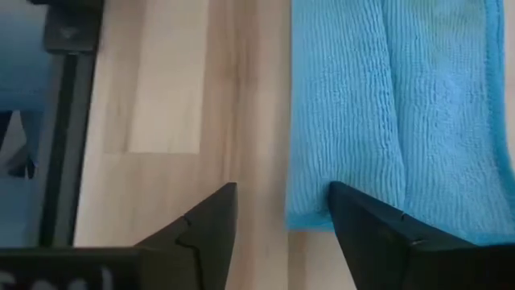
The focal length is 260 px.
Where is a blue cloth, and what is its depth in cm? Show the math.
Position in the image: (397, 91)
Edges: (291, 122), (504, 122)
Span in pixels = 504 − 291 = 213 px
Real span ≈ 10.3 cm
Distance = focal length × real span / span in pixels = 260 × 10.3 / 213 = 12.6 cm
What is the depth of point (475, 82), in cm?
12.8
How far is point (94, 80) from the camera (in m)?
0.128
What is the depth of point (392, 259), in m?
0.065
